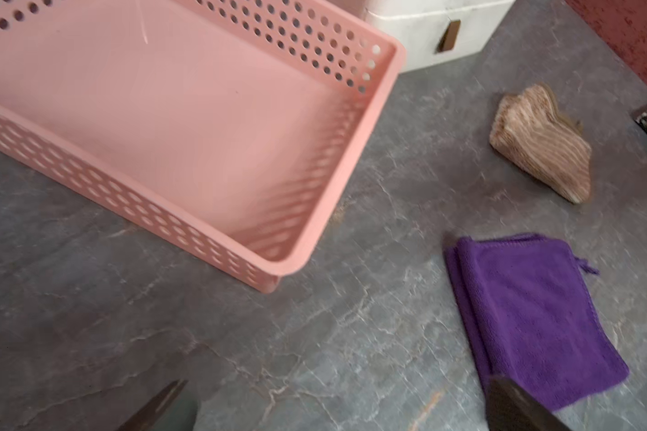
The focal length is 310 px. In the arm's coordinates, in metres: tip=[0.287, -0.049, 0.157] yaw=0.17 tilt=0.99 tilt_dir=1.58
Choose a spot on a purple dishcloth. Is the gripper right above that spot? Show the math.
Purple dishcloth: at (530, 319)
Where the gripper would land: (291, 397)
Error right in the picture ≈ 0.224 m
Error up in the picture ≈ 0.062 m
Picture right, in the arm's axes = (cos(yaw), sin(yaw)) = (cos(0.17), sin(0.17)) = (0.986, 0.169)
Picture up, in the arm's axes = (-sin(yaw), cos(yaw)) = (-0.169, 0.986)
Move = error right × picture right + error up × picture up = 0.224 × (0.986, 0.169) + 0.062 × (-0.169, 0.986) = (0.210, 0.099) m
Goal = tip + move = (0.287, -0.049) + (0.210, 0.099) = (0.497, 0.050) m
Distance to move = √(0.210² + 0.099²) = 0.232 m
Lined up (within 0.02 m)? 0.232 ≥ 0.02, so no
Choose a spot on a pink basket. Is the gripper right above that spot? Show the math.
Pink basket: at (157, 72)
Where the gripper would land: (291, 397)
Error right in the picture ≈ -0.157 m
Error up in the picture ≈ 0.271 m
Picture right, in the arm's axes = (cos(yaw), sin(yaw)) = (cos(0.17), sin(0.17)) = (0.986, 0.169)
Picture up, in the arm's axes = (-sin(yaw), cos(yaw)) = (-0.169, 0.986)
Move = error right × picture right + error up × picture up = -0.157 × (0.986, 0.169) + 0.271 × (-0.169, 0.986) = (-0.201, 0.241) m
Goal = tip + move = (0.287, -0.049) + (-0.201, 0.241) = (0.086, 0.192) m
Distance to move = √((-0.201)² + 0.241²) = 0.314 m
Lined up (within 0.02 m)? 0.314 ≥ 0.02, so no
